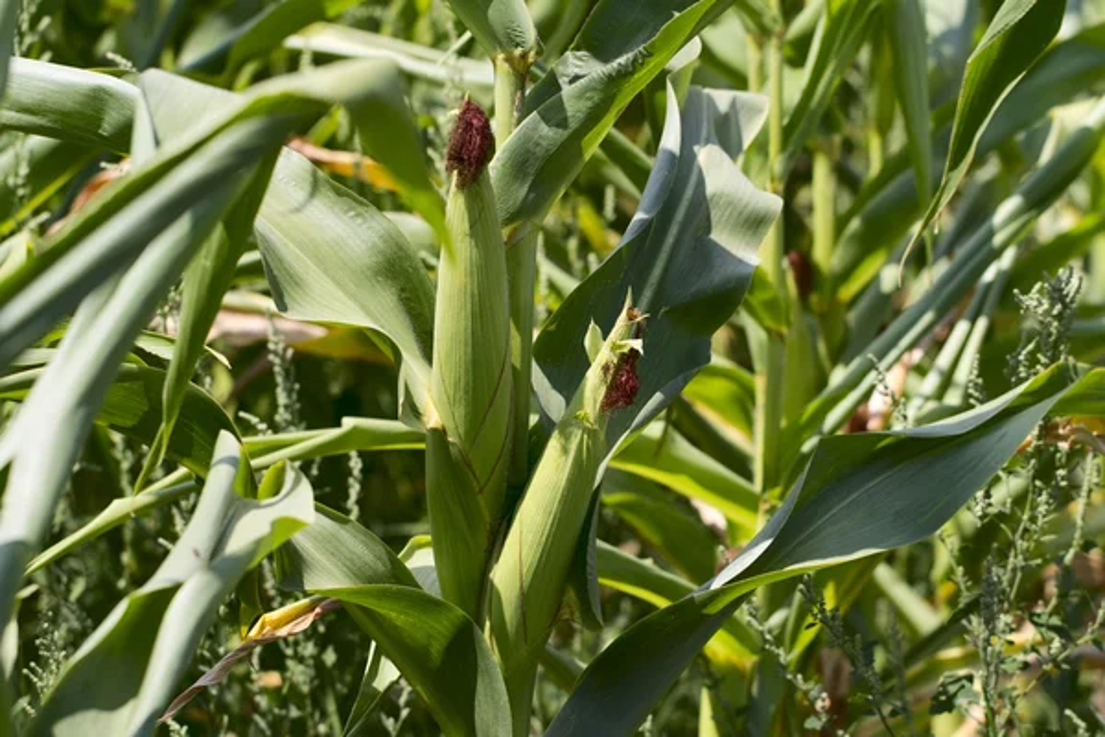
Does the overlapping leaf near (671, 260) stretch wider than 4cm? Yes.
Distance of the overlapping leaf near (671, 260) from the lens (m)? 1.256
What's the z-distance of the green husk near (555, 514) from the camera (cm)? 114.8
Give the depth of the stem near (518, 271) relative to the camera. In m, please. 1.194
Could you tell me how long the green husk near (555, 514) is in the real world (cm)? 23.3
